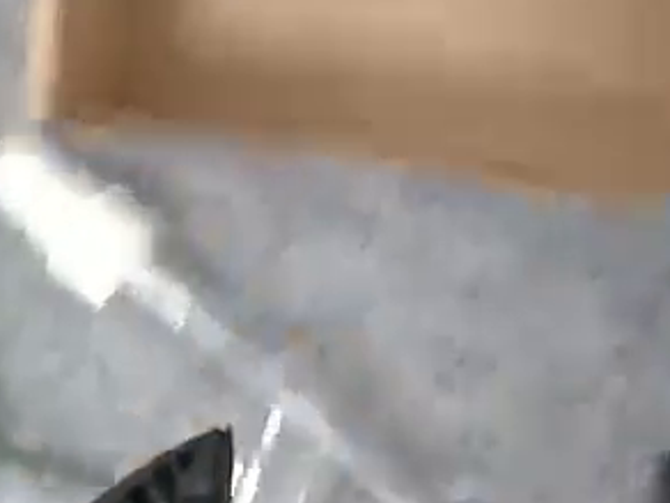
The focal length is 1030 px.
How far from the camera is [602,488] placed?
0.843 ft

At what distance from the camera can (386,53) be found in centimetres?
26.7

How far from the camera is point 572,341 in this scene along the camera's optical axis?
0.252 meters

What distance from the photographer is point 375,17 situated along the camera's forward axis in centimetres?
26.7

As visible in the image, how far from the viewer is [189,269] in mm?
255

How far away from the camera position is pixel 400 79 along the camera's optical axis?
267 mm

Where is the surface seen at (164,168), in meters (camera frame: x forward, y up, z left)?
(0.253, 0.020, 0.041)

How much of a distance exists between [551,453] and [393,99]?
0.098m

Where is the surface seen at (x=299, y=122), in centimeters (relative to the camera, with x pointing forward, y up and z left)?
(27.0, 3.3, 0.9)

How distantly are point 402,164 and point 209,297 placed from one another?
5.8cm

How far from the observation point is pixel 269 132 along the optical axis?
0.887 ft

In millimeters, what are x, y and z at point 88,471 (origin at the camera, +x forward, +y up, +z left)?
(265, -57, 63)

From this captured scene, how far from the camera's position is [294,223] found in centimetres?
25.2

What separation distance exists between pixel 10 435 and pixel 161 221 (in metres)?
0.069

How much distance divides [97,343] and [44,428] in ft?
0.087

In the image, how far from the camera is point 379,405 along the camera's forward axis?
10.11 inches

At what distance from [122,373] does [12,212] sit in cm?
4.8

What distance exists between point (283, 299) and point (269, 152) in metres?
0.036
